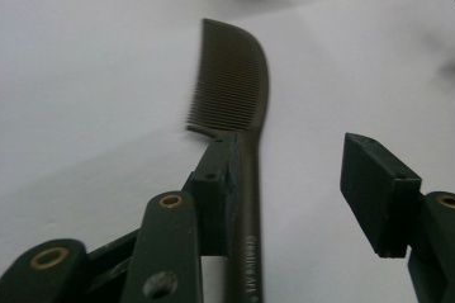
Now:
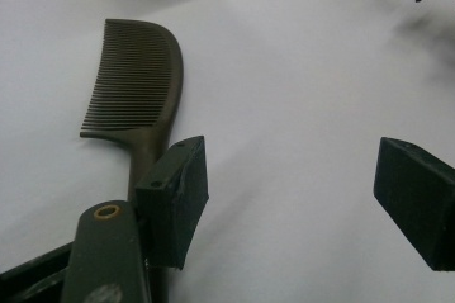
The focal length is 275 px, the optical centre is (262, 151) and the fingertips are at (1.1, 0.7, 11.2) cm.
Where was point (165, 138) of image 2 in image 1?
[257, 144]
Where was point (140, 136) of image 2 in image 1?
[236, 138]
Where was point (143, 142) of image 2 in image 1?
[239, 145]
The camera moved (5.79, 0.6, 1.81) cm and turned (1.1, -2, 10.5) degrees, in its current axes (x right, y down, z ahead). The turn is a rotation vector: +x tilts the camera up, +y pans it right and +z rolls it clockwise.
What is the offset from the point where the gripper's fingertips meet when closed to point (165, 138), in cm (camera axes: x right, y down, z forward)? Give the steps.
Match in image 1: (257, 144)
Lens distortion: small
Corrected for the turn = (257, 144) rotated by (-1.1, 2, -10.5) degrees = (266, 149)
Parallax in x = 266 - 165 = 101 px
Pixels from centre = 266 - 262 = 4 px
Depth = (focal length * move right - pixels from centre * move ahead) / parallax = (275 * 5.79 - 4 * 1.81) / 101 = (1592.25 - 7.24) / 101 = 1585.01 / 101 = 15.7 cm
Right of the camera = (x - centre x) * depth / focal length = (165 - 262) * 15.7 / 275 = -5.5 cm
Down from the camera = (y - centre y) * depth / focal length = (138 - 151) * 15.7 / 275 = -0.7 cm
From the fingertips = (right, down, depth) - fingertips = (-5.5, -0.7, 15.7) - (1.1, 0.7, 11.2) = (-6.6, -1.4, 4.5) cm
Between the fingers? no
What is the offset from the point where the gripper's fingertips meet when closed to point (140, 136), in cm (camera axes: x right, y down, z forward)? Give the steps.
Match in image 1: (236, 138)
Lens distortion: small
Corrected for the turn = (236, 138) rotated by (-1.1, 2, -10.5) degrees = (244, 147)
Parallax in x = 244 - 140 = 104 px
Pixels from centre = 244 - 262 = -18 px
Depth = (focal length * move right - pixels from centre * move ahead) / parallax = (275 * 5.79 - (-18) * 1.81) / 104 = (1592.25 - (-32.58)) / 104 = 1624.83 / 104 = 15.6 cm
Right of the camera = (x - centre x) * depth / focal length = (140 - 262) * 15.6 / 275 = -6.9 cm
Down from the camera = (y - centre y) * depth / focal length = (136 - 151) * 15.6 / 275 = -0.9 cm
From the fingertips = (right, down, depth) - fingertips = (-6.9, -0.9, 15.6) - (1.1, 0.7, 11.2) = (-8.0, -1.6, 4.4) cm
Between the fingers? no
